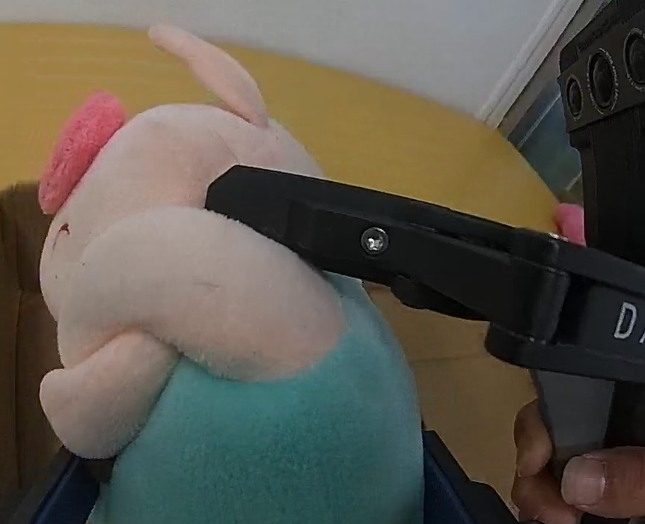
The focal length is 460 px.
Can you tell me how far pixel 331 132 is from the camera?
22.32 inches

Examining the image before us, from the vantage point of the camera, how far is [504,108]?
1010mm

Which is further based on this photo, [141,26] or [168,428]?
[141,26]

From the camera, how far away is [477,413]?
339 millimetres

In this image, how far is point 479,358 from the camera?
1.266 feet

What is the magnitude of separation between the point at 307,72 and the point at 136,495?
0.70 m

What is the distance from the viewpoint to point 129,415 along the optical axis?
0.268 ft

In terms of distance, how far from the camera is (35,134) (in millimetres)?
337

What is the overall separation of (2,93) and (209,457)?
0.45m

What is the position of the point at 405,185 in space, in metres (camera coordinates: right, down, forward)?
(0.103, -0.094, 0.556)

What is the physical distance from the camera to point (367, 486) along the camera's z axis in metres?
0.09

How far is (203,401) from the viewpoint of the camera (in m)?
0.08

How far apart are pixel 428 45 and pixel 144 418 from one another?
0.92m

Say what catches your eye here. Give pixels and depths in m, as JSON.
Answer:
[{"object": "open cardboard box", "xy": [4, 319], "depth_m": 0.181}, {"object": "pink plush", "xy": [569, 221], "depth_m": 0.629}, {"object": "plush pig", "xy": [251, 468], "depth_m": 0.079}]

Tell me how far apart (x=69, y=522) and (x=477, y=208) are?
61.7cm

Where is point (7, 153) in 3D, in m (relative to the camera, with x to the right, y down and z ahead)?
(-0.253, -0.098, 0.308)

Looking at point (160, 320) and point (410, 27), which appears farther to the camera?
point (410, 27)

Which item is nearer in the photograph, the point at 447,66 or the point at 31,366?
the point at 31,366
